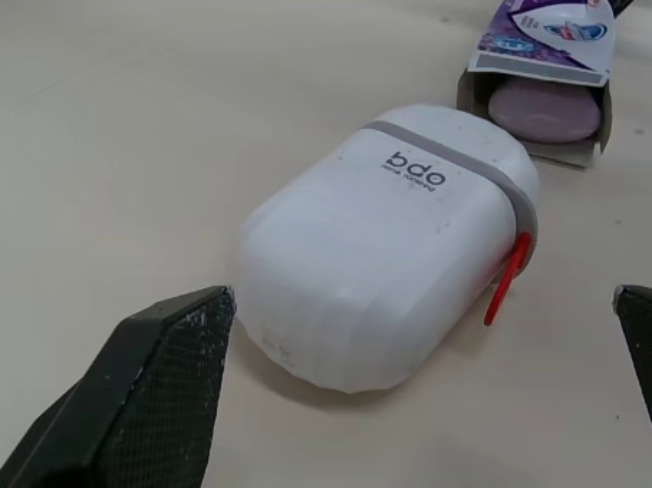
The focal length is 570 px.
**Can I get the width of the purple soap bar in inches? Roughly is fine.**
~1 inch.

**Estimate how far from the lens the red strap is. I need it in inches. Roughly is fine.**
~6 inches.

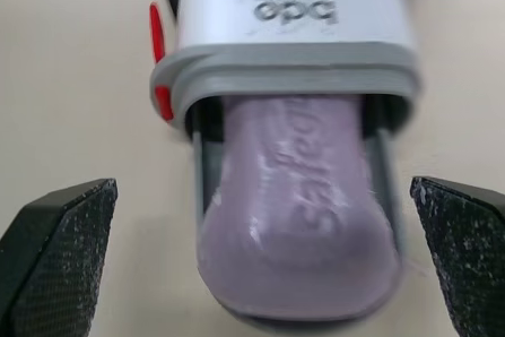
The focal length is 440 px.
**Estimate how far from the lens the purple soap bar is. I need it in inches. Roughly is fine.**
~3 inches.

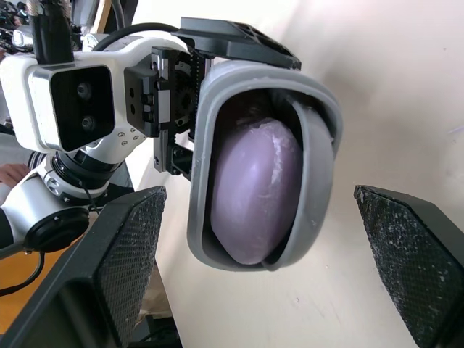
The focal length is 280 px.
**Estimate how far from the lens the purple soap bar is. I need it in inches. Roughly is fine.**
~3 inches.

